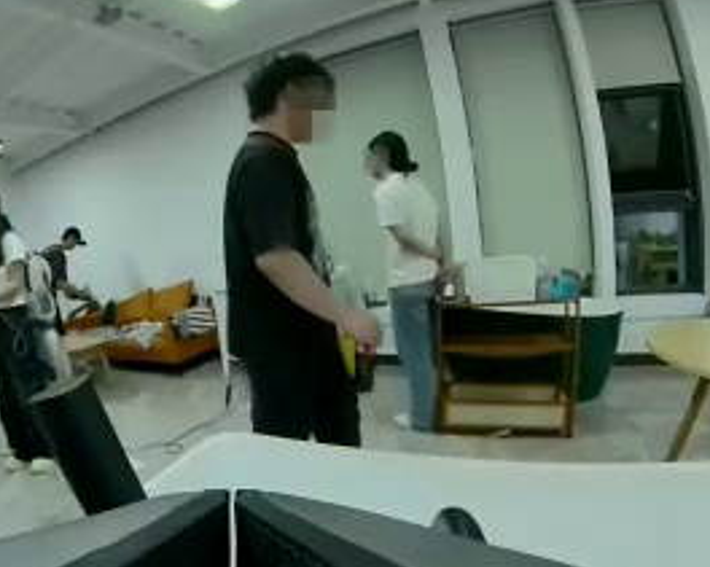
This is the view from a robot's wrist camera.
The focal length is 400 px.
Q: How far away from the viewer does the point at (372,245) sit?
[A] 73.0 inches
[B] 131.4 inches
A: B
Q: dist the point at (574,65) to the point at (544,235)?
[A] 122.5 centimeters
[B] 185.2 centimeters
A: A
